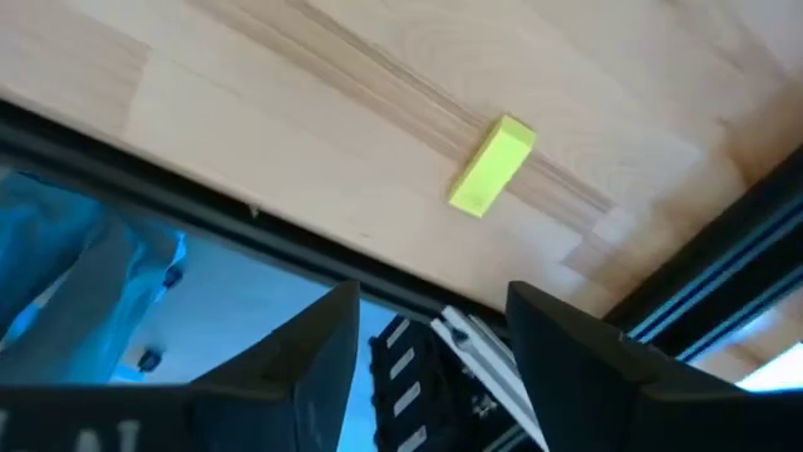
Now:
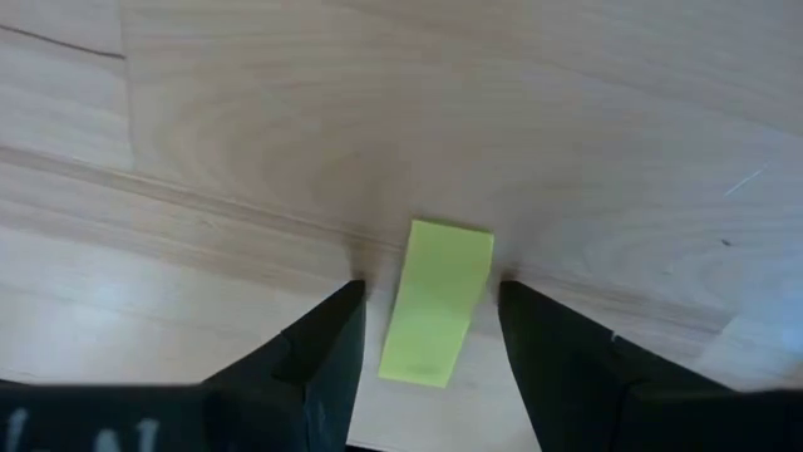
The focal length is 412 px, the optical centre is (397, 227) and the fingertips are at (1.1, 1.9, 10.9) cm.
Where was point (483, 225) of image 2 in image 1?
[533, 127]
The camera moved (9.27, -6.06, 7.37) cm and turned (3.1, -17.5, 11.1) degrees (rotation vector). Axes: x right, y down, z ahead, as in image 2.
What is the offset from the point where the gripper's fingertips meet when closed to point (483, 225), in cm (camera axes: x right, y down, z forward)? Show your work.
In image 1: (533, 127)
Lens distortion: small
Without the rotation = (533, 127) rotated by (-3.1, 17.5, -11.1) degrees = (665, 95)
Shift in x = 665 - 483 = 182 px
Pixels from centre = 665 - 397 = 268 px
Depth = (focal length * move right - pixels from centre * move ahead) / shift = (412 * 9.27 - 268 * 7.37) / 182 = (3819.24 - 1975.16) / 182 = 1844.08 / 182 = 10.1 cm
Right of the camera = (x - centre x) * depth / focal length = (483 - 397) * 10.1 / 412 = 2.1 cm
Down from the camera = (y - centre y) * depth / focal length = (225 - 227) * 10.1 / 412 = 0.0 cm
From the fingertips = (right, down, depth) - fingertips = (2.1, 0.0, 10.1) - (1.1, 1.9, 10.9) = (1.0, -1.9, -0.8) cm
Between the fingers? no
